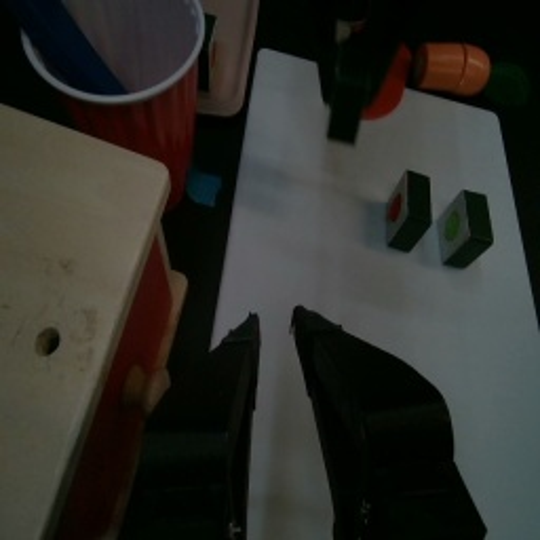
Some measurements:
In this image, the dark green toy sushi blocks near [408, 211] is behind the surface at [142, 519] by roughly 18.0 centimetres.
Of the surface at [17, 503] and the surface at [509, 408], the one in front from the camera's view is the surface at [17, 503].
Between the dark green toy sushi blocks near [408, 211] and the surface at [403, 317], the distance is 6.2 centimetres.
